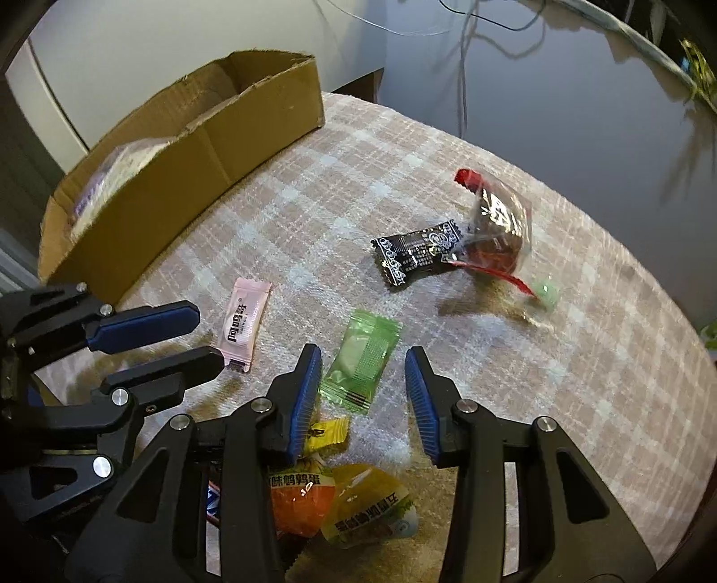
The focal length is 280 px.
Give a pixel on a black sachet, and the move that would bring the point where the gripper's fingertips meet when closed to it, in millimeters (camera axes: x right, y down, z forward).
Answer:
(416,255), offset (28, -51, 10)

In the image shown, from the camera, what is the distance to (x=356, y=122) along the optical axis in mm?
207

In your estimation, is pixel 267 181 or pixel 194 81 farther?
pixel 194 81

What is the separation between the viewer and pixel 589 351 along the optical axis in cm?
11.9

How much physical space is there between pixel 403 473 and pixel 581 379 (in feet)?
0.36

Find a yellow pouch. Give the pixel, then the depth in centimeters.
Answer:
(371, 506), 8.4 centimeters

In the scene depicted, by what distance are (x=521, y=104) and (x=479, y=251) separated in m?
0.53

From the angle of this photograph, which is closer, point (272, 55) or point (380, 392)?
point (380, 392)

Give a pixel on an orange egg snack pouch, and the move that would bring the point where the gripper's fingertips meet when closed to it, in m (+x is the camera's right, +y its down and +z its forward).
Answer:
(302,502), offset (-0.023, 0.047, -0.049)

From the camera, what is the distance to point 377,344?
127 mm

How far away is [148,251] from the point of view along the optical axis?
148mm

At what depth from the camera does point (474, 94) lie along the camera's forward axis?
45.7 cm

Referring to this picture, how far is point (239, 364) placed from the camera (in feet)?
0.42

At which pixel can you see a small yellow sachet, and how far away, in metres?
(326, 432), 0.100 metres

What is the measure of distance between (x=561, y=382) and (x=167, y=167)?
0.834ft

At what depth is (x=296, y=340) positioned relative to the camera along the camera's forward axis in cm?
13.3

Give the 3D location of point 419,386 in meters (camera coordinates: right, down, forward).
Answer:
(0.021, 0.037, 0.093)

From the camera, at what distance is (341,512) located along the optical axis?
81 mm

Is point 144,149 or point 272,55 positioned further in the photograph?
point 272,55

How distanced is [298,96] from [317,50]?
14.29 inches

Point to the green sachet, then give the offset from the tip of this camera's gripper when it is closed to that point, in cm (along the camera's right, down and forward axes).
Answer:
(360, 361), offset (-0.1, -0.1, -0.5)

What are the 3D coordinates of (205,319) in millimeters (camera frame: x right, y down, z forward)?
(-88, 20, 139)
